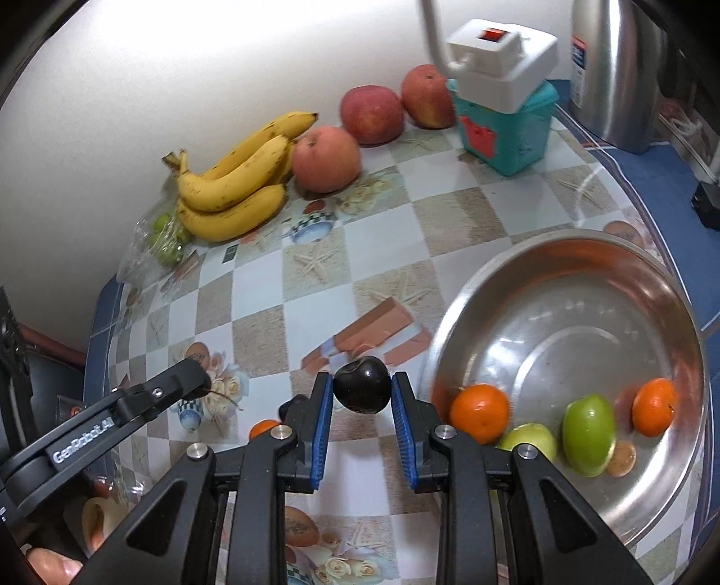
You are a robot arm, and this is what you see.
Length of the straight line joining the steel bowl at (468, 311) and the surface at (287, 352)?
[A] 6 in [B] 4 in

[A] 6 in

So how far away from us is the surface at (479, 392) in this picture?
[A] 5 in [B] 20 in [C] 10 in

[A] 5 in

Compared with the steel bowl at (468, 311), is the surface at (433, 285) farther from the camera?
[A] Yes [B] No

[A] Yes

